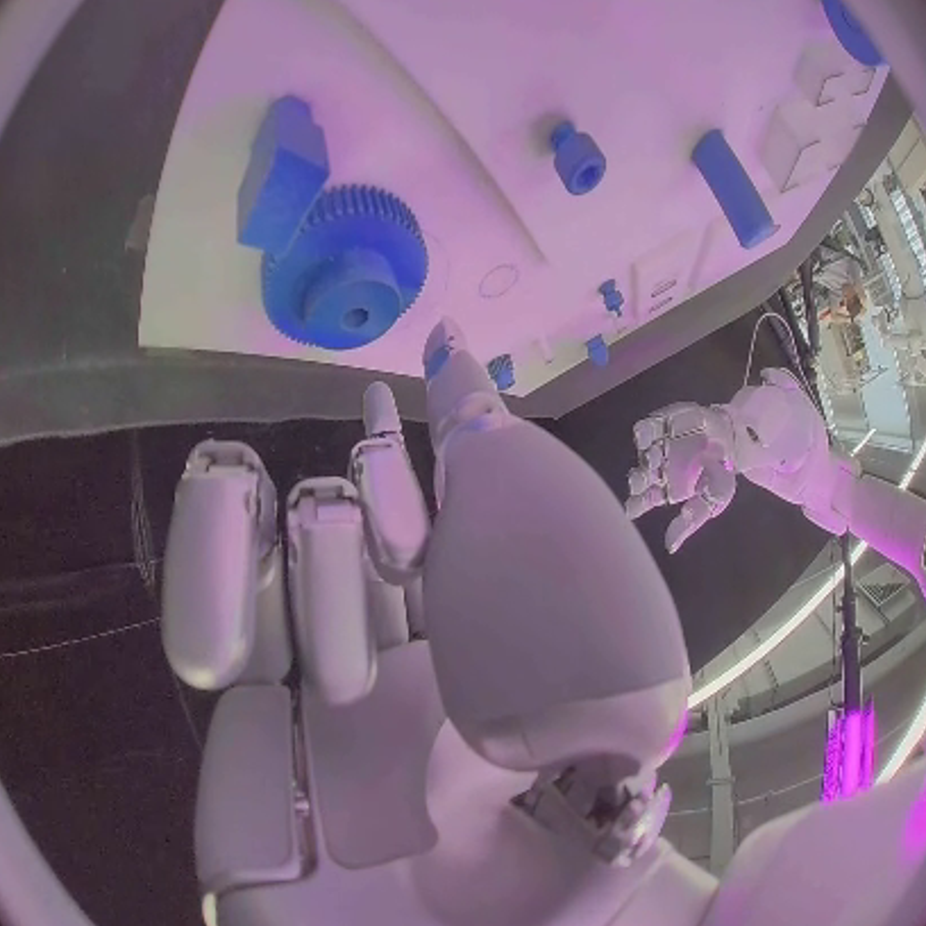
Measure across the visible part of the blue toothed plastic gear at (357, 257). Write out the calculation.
Actual size: about 5.5 cm
Endpoints: (288, 335), (405, 205)
Apparent size = sqrt((405 - 288)^2 + (335 - 205)^2) = 175 px
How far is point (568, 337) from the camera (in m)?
0.266
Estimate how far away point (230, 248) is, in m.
0.071
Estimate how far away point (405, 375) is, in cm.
21.1
